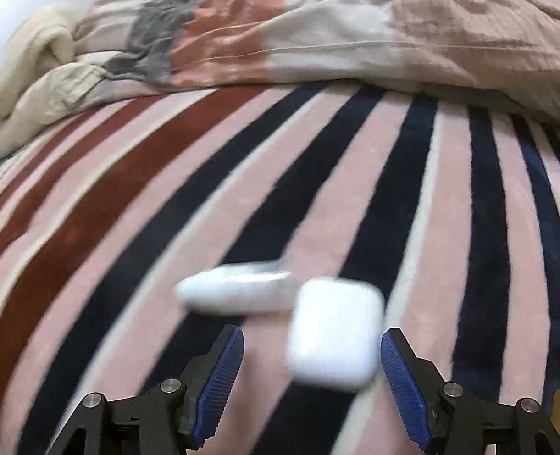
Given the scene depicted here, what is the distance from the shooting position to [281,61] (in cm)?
30.6

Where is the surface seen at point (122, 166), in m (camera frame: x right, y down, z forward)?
(-0.157, -0.064, 0.247)

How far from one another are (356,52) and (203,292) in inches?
11.64

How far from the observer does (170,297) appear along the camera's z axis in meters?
0.15

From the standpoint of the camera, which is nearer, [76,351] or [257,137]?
[76,351]

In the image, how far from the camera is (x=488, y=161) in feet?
0.68

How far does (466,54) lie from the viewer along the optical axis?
0.22 metres

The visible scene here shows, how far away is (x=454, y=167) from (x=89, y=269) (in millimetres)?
295

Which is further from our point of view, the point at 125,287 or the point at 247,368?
the point at 125,287

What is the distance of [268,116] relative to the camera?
0.901ft

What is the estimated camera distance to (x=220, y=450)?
0.10m

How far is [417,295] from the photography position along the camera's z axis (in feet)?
0.44

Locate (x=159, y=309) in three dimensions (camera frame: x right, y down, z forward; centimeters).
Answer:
(-6.9, 4.5, 14.5)

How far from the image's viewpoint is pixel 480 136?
0.24 metres

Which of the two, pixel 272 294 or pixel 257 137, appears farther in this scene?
pixel 257 137

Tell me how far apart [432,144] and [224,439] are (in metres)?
0.27

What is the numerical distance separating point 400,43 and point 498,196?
0.20 meters
